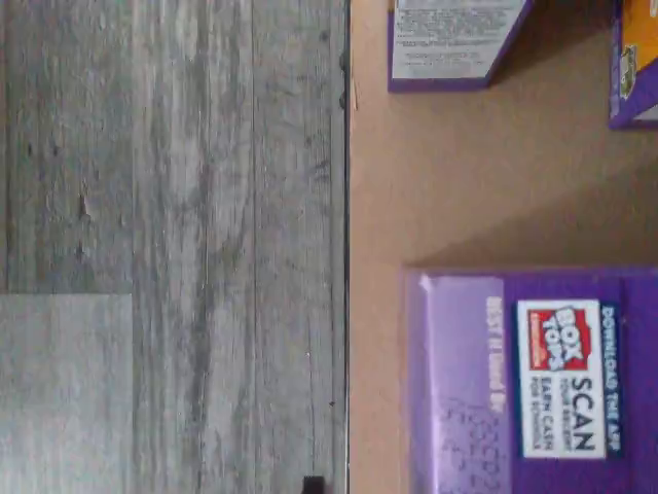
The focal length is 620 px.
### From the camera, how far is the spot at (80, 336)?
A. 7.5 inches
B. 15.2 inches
B

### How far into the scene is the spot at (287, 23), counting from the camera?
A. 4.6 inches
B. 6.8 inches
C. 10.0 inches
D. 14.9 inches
D

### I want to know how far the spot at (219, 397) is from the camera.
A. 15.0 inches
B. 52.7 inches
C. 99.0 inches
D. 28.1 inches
A

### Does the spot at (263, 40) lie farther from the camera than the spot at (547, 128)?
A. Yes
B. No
A

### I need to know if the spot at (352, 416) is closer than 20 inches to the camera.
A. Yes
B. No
A

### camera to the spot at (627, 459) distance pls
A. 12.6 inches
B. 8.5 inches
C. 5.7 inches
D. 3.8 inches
D

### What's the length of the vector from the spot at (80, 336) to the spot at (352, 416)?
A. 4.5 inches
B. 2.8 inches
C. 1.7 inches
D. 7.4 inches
D

